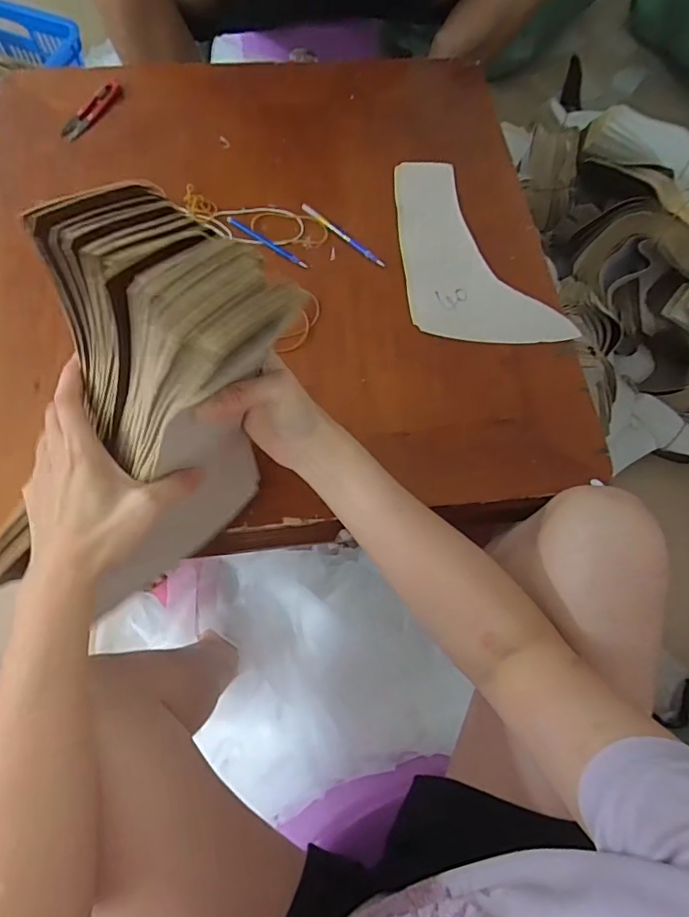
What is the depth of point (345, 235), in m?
0.567
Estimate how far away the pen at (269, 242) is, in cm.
56.7
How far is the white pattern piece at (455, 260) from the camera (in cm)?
56.2
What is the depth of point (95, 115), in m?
0.614
